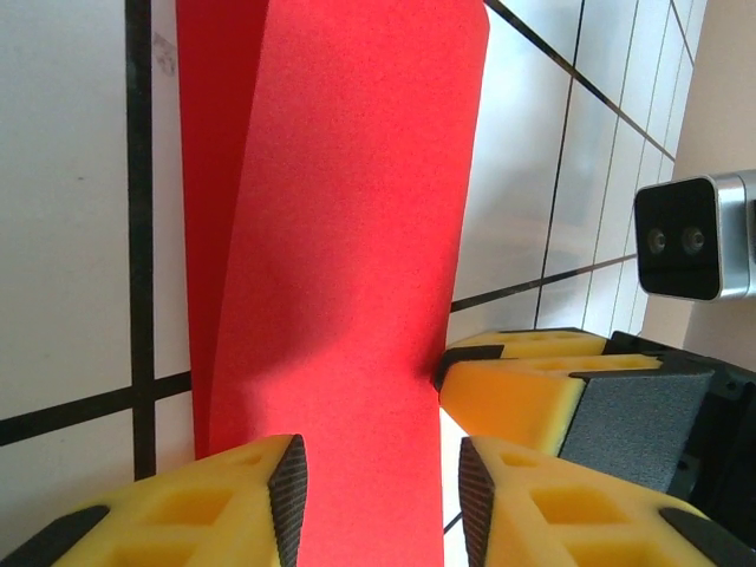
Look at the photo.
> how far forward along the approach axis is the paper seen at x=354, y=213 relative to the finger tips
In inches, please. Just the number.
1.6
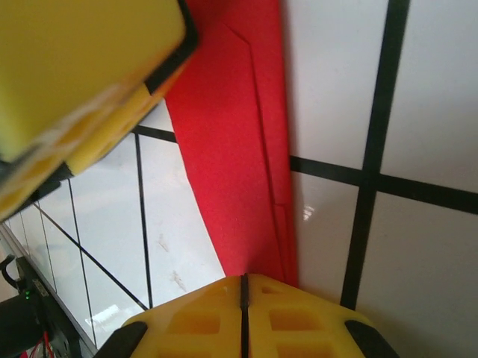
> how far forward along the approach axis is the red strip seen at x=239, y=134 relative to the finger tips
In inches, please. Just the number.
0.5
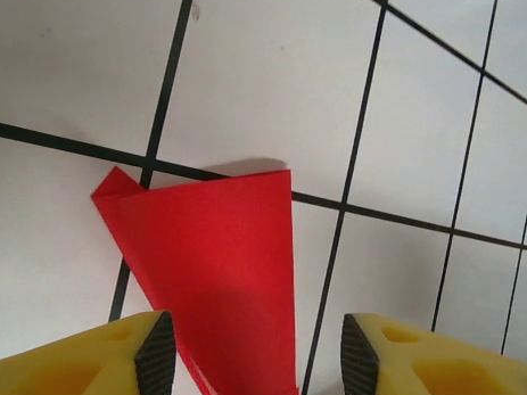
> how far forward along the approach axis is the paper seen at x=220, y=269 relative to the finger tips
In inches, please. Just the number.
2.6
